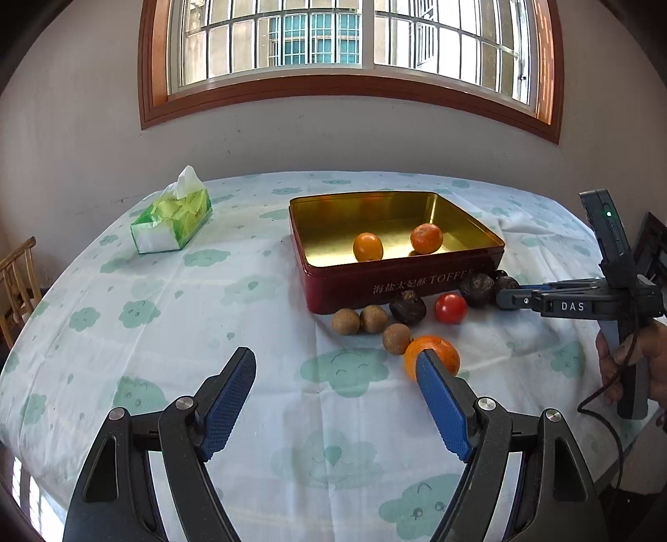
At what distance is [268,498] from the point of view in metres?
0.111

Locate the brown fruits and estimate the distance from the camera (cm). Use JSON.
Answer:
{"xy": [373, 319], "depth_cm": 20.8}

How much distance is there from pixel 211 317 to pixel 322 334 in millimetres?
112

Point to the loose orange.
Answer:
[436,355]

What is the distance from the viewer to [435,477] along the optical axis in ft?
0.396

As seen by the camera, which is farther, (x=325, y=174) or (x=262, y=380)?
(x=325, y=174)

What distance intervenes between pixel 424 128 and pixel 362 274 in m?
0.688

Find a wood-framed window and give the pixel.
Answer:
(346, 42)

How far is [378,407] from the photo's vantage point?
0.543 ft

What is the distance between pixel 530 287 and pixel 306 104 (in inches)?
28.23

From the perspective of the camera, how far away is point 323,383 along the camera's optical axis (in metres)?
0.181

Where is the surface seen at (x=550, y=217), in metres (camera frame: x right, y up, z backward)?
(0.595, 0.180, -0.507)

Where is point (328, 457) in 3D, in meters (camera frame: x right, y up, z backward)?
(-0.004, -0.111, -0.137)

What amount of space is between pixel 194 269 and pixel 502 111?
97.8 cm

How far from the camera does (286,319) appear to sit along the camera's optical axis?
0.232 m

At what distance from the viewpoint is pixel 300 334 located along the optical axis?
218 mm

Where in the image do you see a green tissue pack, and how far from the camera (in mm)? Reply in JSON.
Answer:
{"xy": [173, 221], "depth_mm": 310}

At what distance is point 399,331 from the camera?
0.196 metres

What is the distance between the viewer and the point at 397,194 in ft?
1.235

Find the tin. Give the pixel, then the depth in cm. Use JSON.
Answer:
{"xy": [400, 288], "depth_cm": 24.3}

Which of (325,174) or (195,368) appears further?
(325,174)

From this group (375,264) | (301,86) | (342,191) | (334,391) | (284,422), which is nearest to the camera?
(284,422)

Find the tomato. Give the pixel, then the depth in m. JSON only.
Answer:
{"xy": [450, 307], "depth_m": 0.215}
